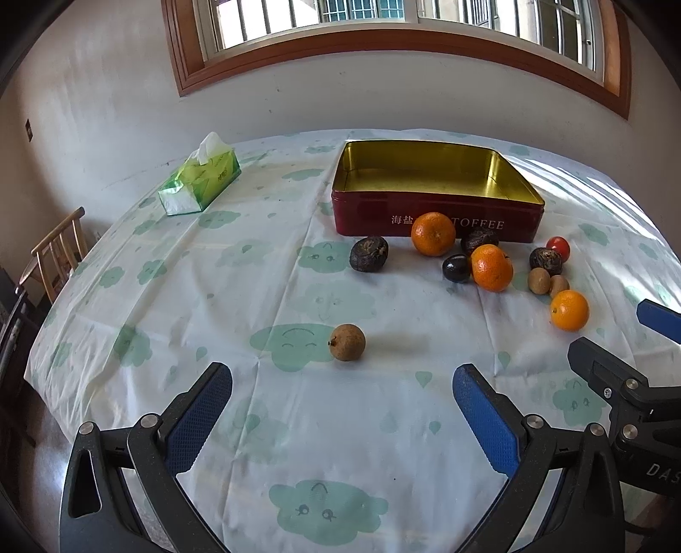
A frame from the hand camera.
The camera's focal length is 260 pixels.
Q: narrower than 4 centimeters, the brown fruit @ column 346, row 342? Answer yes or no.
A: yes
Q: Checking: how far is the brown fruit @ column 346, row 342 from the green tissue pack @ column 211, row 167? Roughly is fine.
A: 38 centimeters
